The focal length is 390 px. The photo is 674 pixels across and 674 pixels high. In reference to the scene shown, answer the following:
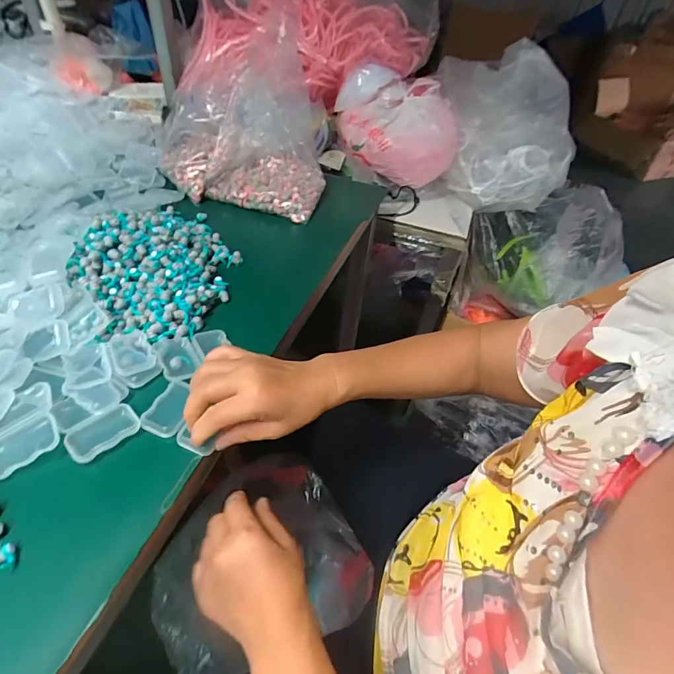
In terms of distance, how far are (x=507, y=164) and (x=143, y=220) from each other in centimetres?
71.6

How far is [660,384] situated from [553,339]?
0.10m

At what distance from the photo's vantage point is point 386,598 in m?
0.35

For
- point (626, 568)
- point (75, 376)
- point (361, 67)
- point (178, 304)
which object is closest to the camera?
point (626, 568)

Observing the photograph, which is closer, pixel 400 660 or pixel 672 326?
pixel 672 326

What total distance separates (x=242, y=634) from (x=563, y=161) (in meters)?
1.00

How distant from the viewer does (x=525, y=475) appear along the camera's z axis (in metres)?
0.27

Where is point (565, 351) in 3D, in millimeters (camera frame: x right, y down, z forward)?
(161, 10, 274)

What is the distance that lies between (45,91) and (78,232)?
0.42 m

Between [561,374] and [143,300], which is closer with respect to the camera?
[561,374]

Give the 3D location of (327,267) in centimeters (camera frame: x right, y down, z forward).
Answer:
(-2.0, -14.9, 82.7)

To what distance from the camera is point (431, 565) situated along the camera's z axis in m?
0.33

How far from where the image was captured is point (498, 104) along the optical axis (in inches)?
32.15

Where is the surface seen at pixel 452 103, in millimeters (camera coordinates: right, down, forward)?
(239, -481, 799)

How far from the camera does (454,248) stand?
81.8 cm

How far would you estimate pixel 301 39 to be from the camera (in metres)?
0.72

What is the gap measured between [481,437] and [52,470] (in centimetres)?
76.4

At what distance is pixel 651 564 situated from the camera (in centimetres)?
17.7

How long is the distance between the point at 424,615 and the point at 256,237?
603 mm

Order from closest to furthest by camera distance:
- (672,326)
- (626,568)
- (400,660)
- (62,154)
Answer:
(626,568) < (672,326) < (400,660) < (62,154)

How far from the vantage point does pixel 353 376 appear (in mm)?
364

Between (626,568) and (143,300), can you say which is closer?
(626,568)

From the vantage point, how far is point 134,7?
4.827 feet
